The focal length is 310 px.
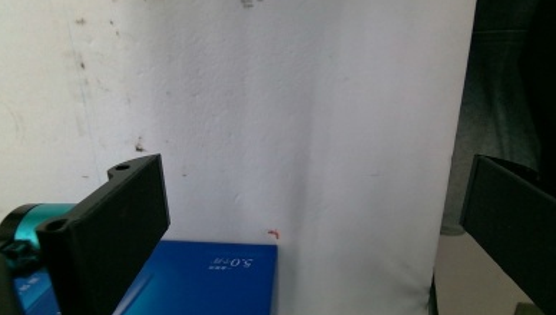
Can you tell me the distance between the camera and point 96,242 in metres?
0.07

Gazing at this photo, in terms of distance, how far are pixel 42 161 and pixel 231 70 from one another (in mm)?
183

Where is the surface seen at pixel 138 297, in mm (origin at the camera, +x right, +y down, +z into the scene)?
(-96, 96, 215)

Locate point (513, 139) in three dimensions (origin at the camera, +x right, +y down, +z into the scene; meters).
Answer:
(0.240, -0.018, 0.308)

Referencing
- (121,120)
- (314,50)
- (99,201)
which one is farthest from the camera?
(121,120)

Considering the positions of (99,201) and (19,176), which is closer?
(99,201)

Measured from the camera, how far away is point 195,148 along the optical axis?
0.26 metres

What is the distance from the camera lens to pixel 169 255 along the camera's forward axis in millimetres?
263

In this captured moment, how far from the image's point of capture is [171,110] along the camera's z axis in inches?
9.90

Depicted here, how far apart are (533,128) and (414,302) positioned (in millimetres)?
207

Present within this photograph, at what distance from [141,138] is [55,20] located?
105 mm

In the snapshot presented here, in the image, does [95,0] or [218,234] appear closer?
[95,0]

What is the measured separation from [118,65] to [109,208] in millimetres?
211

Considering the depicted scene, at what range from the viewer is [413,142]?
246mm

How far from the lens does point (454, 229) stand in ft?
1.14

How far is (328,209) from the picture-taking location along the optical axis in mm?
267

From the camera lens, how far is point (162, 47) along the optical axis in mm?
238

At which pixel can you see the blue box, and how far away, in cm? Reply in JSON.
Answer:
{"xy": [204, 288], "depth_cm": 22.4}
